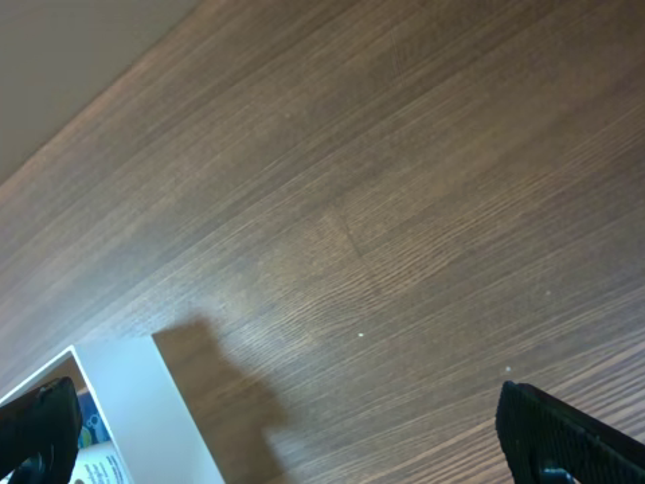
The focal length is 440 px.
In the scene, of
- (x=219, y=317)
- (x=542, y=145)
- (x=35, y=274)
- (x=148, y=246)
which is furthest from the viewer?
(x=35, y=274)

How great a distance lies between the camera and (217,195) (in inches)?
17.59

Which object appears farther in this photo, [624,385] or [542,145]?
[542,145]

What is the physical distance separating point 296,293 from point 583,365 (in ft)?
0.781

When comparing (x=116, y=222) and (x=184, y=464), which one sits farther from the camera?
(x=116, y=222)

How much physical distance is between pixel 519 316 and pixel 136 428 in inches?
12.79

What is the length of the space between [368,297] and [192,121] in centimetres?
26.8

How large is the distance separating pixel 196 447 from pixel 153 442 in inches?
2.18

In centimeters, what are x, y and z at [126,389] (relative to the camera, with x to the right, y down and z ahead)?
(-17.1, 12.9, 37.1)

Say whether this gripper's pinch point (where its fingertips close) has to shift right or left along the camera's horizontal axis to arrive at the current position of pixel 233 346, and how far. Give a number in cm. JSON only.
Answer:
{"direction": "left", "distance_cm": 8.2}

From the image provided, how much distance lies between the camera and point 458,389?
361 millimetres

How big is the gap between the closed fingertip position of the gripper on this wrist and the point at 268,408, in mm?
335

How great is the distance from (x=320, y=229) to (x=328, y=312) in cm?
7.7

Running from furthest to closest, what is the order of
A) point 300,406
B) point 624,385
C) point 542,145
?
point 300,406 → point 542,145 → point 624,385

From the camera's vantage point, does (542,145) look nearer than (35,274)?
Yes

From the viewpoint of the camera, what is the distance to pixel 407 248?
0.386m

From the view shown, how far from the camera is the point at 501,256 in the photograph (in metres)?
0.364

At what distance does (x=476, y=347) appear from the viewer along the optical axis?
36.1cm

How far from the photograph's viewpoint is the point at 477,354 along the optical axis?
14.18 inches

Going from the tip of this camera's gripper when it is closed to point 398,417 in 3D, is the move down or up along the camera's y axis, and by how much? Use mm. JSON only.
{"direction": "down", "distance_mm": 113}

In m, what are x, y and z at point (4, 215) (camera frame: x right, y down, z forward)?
(-0.406, -0.034, 0.532)

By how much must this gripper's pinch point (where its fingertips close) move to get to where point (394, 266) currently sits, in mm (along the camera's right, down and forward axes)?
(68, -13, 293)

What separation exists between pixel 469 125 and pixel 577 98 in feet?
0.275

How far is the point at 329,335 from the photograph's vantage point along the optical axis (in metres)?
0.396

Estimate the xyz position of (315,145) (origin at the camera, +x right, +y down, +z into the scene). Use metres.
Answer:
(-0.008, -0.093, 0.423)

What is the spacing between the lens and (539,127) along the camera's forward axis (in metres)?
0.368

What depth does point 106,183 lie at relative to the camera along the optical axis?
1.611 feet
